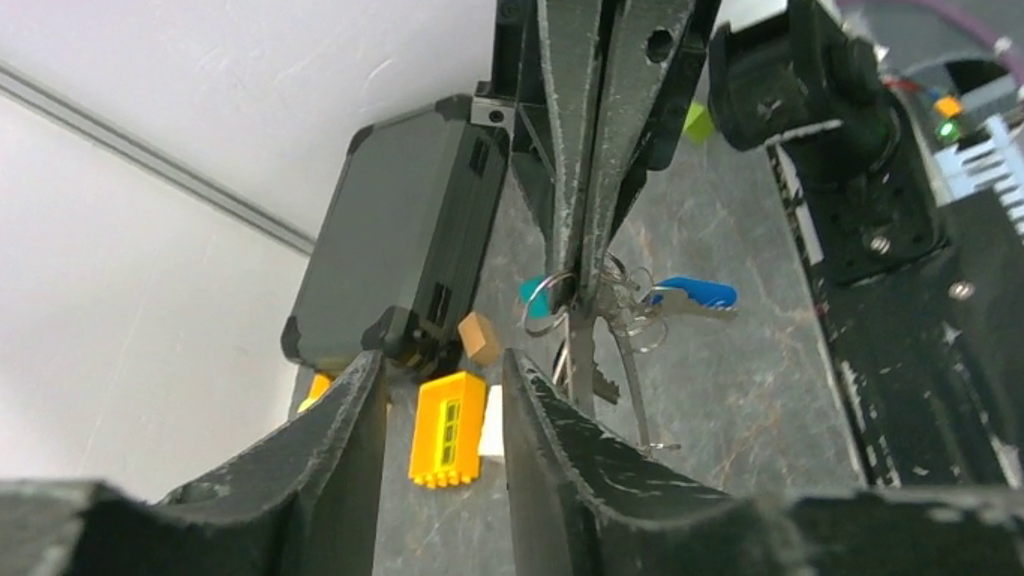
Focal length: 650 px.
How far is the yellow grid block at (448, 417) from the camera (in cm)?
61.0
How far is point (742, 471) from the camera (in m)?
0.429
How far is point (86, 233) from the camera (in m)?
0.850
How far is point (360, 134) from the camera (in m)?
0.863
